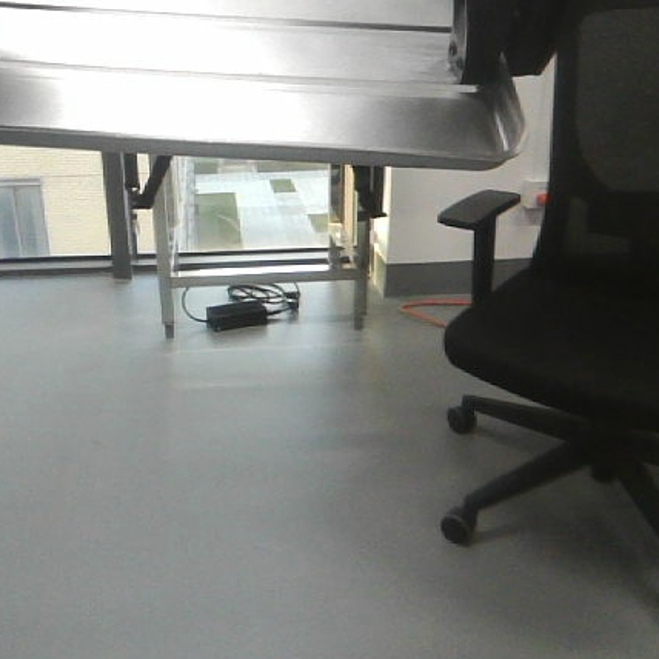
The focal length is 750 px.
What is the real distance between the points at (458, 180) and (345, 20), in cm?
209.2
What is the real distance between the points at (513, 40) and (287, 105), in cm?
9.3
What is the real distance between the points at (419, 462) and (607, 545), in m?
0.40
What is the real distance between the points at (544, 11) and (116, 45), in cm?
16.9
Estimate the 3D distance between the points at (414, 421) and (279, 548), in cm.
53.1
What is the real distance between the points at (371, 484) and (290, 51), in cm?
133.6
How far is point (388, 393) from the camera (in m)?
1.86
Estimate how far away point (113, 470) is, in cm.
163.0
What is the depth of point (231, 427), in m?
1.77
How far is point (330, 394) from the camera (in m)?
1.94
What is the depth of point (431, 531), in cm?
143.2
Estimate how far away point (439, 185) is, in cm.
231.5
